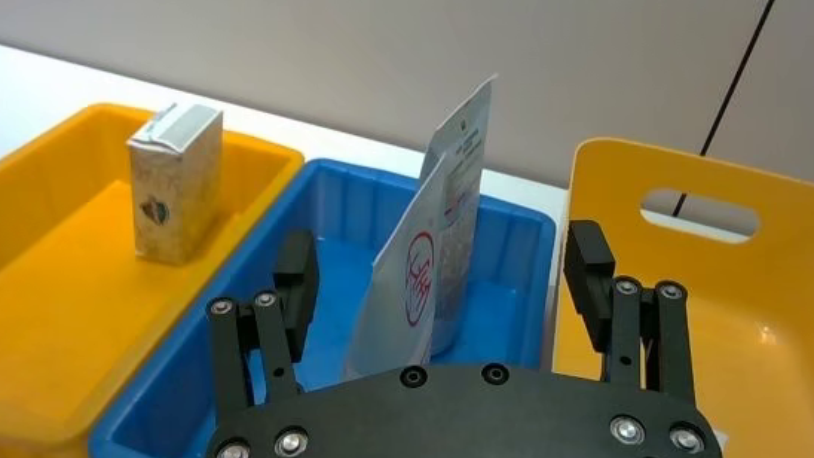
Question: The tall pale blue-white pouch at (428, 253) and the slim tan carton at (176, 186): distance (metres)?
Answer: Close to 0.181 metres.

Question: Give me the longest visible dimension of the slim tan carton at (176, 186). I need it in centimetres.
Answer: 10.6 centimetres, roughly.

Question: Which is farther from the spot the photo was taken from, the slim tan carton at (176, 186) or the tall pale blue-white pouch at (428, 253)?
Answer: Probably the slim tan carton.

